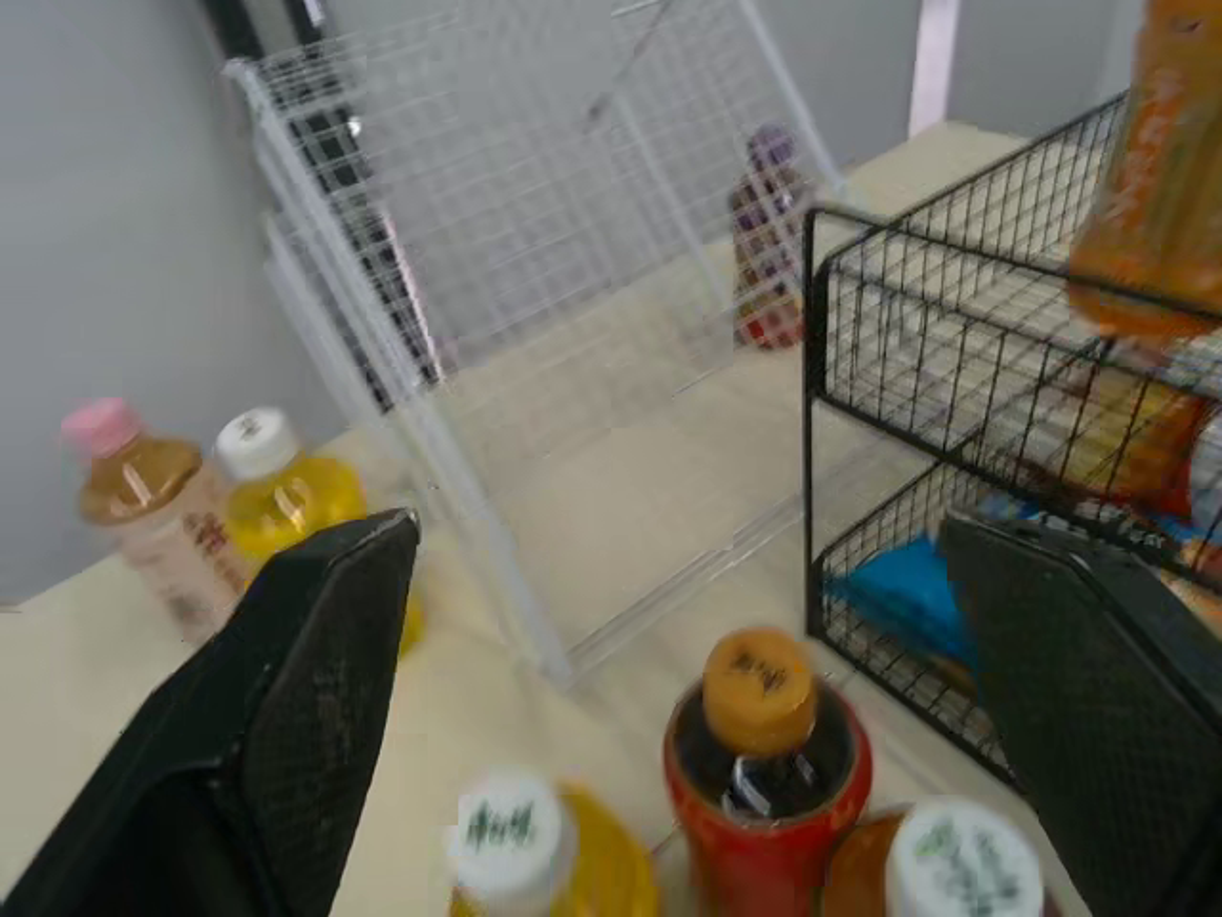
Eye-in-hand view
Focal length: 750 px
If the orange cap at (x=760, y=692) got shoved toward the orange bottle at (x=1152, y=234), would it move to the right from the camera's view?
Answer: yes
To find the orange cap at (x=760, y=692) in the image after spotting the yellow juice bottle at (x=537, y=849), should I look left or right?
Answer: right
To push the pink-capped bottle at (x=149, y=491) toward the orange bottle at (x=1152, y=234), which side of the pink-capped bottle at (x=149, y=491) does my hand go on, right or left, from the camera's view?
Answer: left
Suppose the pink-capped bottle at (x=149, y=491) gets packed so it sits right over the yellow juice bottle at (x=537, y=849). In the photo, does the pink-capped bottle at (x=149, y=491) move left or right?
Answer: right
With +z pointing forward from the camera, does the orange cap at (x=760, y=692) have the greater z coordinate compared with the pink-capped bottle at (x=149, y=491)?
Answer: no
